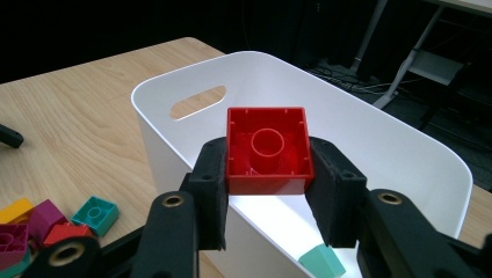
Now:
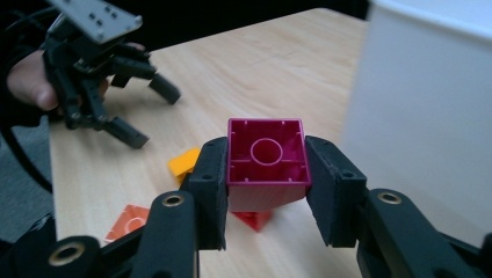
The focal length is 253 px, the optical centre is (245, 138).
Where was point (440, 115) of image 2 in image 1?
[172, 174]
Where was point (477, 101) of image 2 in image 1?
[177, 170]
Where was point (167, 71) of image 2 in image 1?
[17, 109]
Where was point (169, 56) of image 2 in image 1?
[22, 90]
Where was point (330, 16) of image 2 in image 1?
[196, 47]
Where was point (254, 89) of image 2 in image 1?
[107, 127]
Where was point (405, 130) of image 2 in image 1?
[168, 179]
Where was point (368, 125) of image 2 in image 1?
[157, 172]
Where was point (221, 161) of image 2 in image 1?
on the gripper
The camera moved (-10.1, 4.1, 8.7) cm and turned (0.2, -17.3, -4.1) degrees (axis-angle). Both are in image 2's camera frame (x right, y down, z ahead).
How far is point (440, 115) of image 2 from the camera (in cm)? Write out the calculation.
In image 1: (172, 174)
Lens distortion: small
Corrected for the turn = (172, 174) rotated by (-0.2, 17.3, 4.1) degrees = (248, 171)
Disparity in x = 248 - 440 = -192 px
Pixels from centre = 248 - 245 = 3 px
Depth = (focal length · move right - pixels from centre · move ahead) / disparity = (253 · (-10.1) - 3 · 8.7) / (-192) = (-2555.3 - 26.1) / (-192) = -2581.4 / (-192) = 13.4 cm
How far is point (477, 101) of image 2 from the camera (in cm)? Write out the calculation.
In image 1: (177, 170)
Lens distortion: small
Corrected for the turn = (177, 170) rotated by (-0.2, 17.3, 4.1) degrees = (253, 168)
Disparity in x = 253 - 477 = -224 px
Pixels from centre = 253 - 245 = 8 px
Depth = (focal length · move right - pixels from centre · move ahead) / disparity = (253 · (-10.1) - 8 · 8.7) / (-224) = (-2555.3 - 69.6) / (-224) = -2624.9 / (-224) = 11.7 cm
